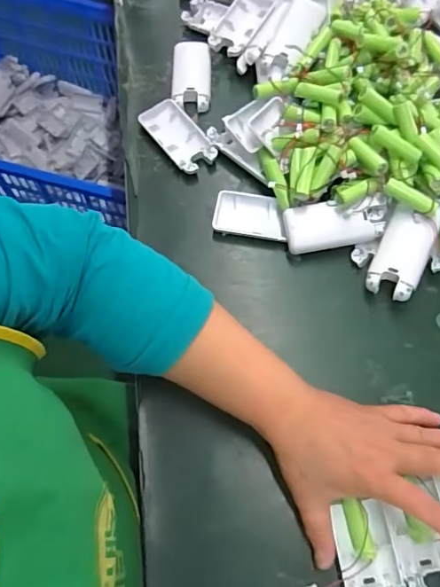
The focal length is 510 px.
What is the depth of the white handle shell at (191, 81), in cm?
59.1
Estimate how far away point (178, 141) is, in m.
0.541
